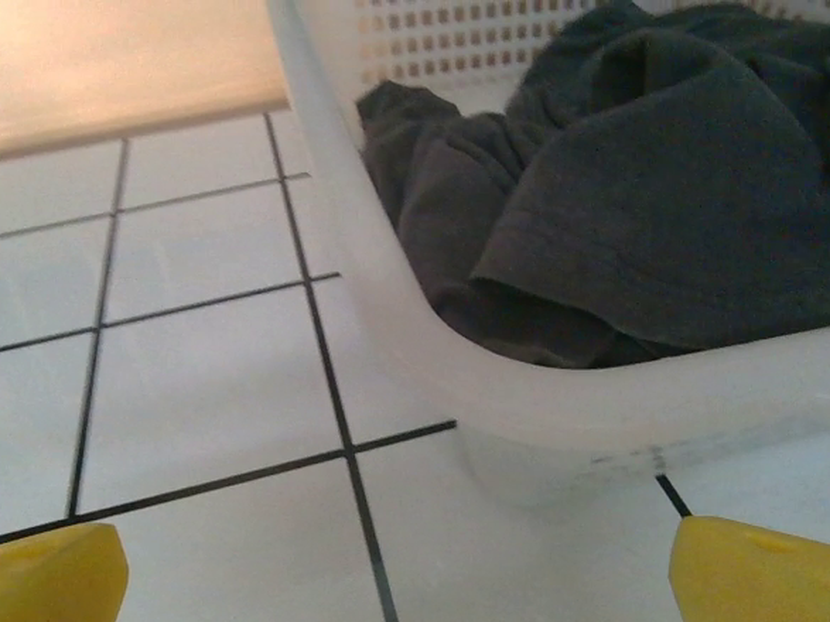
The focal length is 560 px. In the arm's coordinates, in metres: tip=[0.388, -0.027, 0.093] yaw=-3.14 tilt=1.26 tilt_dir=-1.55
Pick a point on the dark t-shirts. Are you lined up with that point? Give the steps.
Dark t-shirts: at (612, 212)
Going straight down, the gripper lands: below the image
Offset right in the image ≈ 0.064 m
Offset up in the image ≈ 0.100 m
Image right, in the arm's axes = (cos(yaw), sin(yaw)) = (cos(-3.14), sin(-3.14)) = (-1.000, -0.002)
Image up, in the arm's axes = (-sin(yaw), cos(yaw)) = (0.002, -1.000)
Move = offset right × image right + offset up × image up = 0.064 × (-1.000, -0.002) + 0.100 × (0.002, -1.000) = (-0.064, -0.100) m
New position = tip + move = (0.388, -0.027) + (-0.064, -0.100) = (0.324, -0.127) m
Distance to move = √((-0.064)² + (-0.100)²) = 0.119 m
Lined up (within 0.02 m)? 0.119 ≥ 0.02, so no
